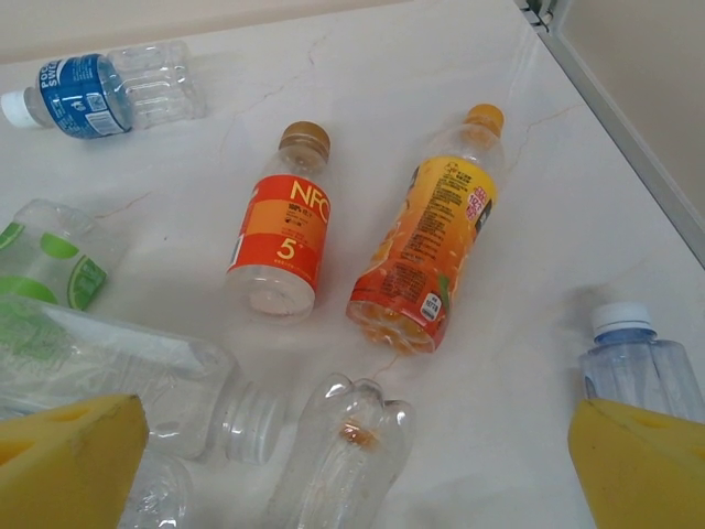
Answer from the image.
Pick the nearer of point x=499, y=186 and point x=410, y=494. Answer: point x=410, y=494
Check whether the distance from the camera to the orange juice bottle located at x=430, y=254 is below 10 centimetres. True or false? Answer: false
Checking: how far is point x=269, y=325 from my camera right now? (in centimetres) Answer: 30.5
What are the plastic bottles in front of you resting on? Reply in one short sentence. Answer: They are resting on a white surface with faint veins.
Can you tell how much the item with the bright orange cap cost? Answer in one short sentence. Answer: No, I can't tell its price from this photo.
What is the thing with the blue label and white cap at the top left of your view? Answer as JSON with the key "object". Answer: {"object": "plastic bottle"}
